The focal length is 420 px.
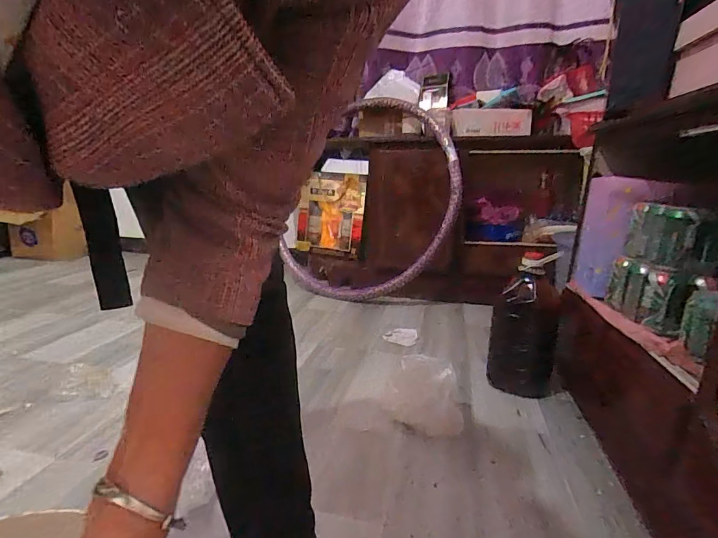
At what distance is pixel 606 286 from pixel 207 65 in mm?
979

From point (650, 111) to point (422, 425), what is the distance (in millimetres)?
770

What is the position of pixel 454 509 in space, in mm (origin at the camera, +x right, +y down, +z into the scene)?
(155, 391, 675)

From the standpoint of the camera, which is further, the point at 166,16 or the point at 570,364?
the point at 570,364

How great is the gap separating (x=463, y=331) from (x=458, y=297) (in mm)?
250

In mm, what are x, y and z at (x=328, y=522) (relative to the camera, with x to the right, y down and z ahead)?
(-47, 397, 650)

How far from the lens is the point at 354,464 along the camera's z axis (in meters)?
0.803

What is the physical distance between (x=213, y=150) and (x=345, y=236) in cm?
177.6

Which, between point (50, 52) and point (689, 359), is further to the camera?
point (689, 359)

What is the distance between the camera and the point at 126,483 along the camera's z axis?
0.250m

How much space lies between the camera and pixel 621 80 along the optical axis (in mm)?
873

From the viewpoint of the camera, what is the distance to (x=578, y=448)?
853mm

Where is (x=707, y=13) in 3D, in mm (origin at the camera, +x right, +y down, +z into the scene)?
(574, -419, 684)

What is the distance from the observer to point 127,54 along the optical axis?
0.162 metres

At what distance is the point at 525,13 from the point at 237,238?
75.41 inches

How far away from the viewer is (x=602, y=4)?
1.555 m

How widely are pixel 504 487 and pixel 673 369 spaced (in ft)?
1.119

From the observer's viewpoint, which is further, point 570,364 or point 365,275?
point 365,275

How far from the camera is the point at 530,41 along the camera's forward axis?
6.084 feet

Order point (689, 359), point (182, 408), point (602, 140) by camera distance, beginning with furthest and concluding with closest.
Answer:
point (602, 140) > point (689, 359) > point (182, 408)

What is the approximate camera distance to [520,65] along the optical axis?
1.854 m

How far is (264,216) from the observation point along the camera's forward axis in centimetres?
32.5

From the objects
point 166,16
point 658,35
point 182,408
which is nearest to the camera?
point 166,16
